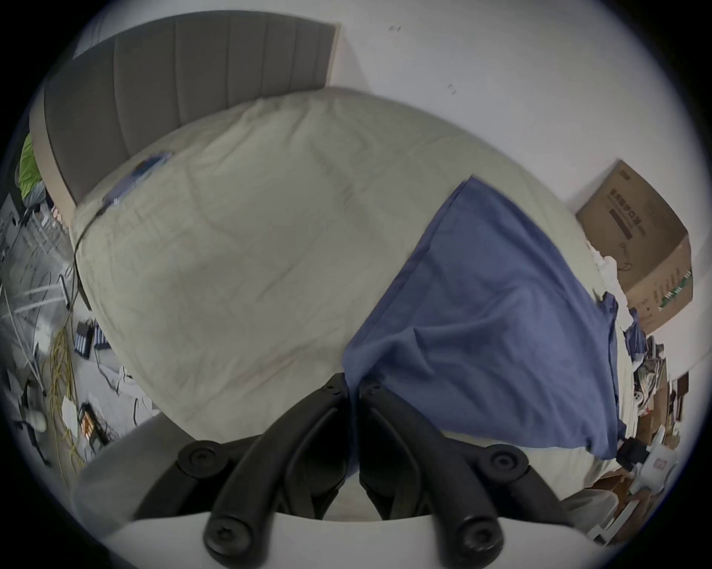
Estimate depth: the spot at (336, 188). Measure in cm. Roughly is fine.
23
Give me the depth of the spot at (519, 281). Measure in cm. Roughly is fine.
22
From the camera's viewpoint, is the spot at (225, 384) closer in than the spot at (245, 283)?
Yes
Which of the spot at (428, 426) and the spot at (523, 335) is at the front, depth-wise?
spot at (428, 426)
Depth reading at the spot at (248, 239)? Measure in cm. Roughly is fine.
17
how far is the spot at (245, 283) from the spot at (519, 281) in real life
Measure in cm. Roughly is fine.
30
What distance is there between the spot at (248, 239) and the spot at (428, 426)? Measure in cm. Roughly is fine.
19
